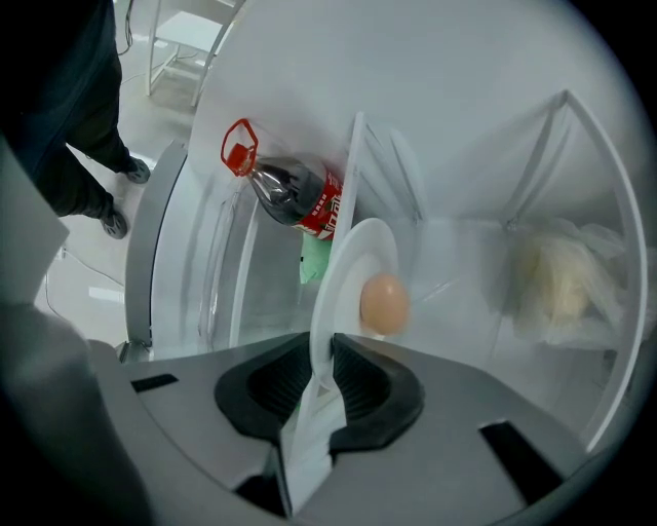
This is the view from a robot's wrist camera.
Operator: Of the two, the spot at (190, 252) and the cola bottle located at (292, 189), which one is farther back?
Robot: The spot at (190, 252) sits farther back.
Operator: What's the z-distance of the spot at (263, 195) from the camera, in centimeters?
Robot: Close to 17.6cm.
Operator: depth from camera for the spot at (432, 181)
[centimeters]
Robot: The spot at (432, 181) sits about 19.4cm away.
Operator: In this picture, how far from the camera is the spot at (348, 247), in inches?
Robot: About 4.4in from the camera.
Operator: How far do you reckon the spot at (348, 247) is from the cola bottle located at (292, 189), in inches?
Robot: Approximately 4.5in.
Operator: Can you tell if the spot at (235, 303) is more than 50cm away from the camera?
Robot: No.
